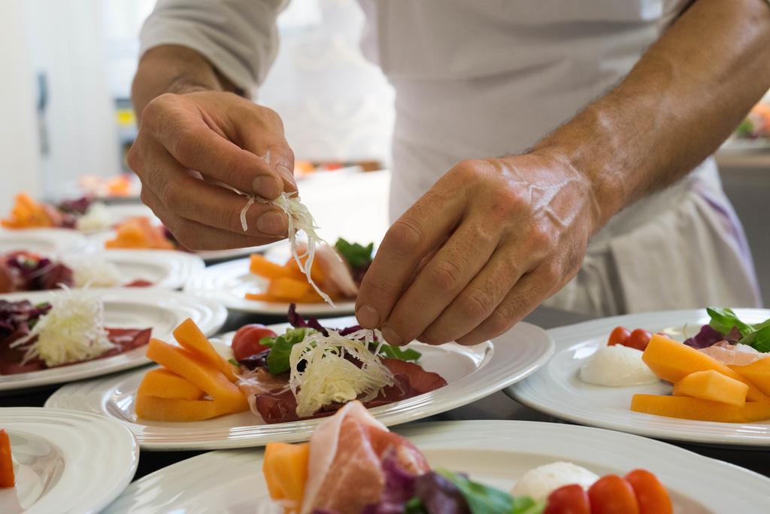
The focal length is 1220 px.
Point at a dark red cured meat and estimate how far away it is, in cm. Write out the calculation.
Location: (395, 392)
Endpoints: (259, 412), (441, 377)
Apparent size = sqrt((441 - 259)**2 + (412 - 377)**2) = 185 px
Real size ~ 11.3 cm
Depth = focal length * real size / apparent size = 1220 * 11.3 / 185 = 74.5 cm
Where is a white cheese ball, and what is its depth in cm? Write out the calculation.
Location: (552, 479)
Endpoints: (510, 489), (595, 473)
Apparent size = sqrt((595 - 510)**2 + (489 - 473)**2) = 86 px
Real size ~ 4.2 cm
Depth = focal length * real size / apparent size = 1220 * 4.2 / 86 = 59.6 cm
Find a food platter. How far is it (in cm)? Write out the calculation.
Location: (250, 429)
Endpoints: (50, 406), (546, 360)
Apparent size = sqrt((546 - 50)**2 + (406 - 360)**2) = 498 px
Real size ~ 30.7 cm
Depth = focal length * real size / apparent size = 1220 * 30.7 / 498 = 75.2 cm
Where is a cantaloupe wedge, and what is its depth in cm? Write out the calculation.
Location: (687, 363)
Endpoints: (646, 349), (766, 396)
Apparent size = sqrt((766 - 646)**2 + (396 - 349)**2) = 129 px
Real size ~ 7.7 cm
Depth = focal length * real size / apparent size = 1220 * 7.7 / 129 = 72.8 cm
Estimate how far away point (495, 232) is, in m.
0.705
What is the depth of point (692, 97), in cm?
91.7
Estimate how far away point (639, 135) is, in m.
0.868
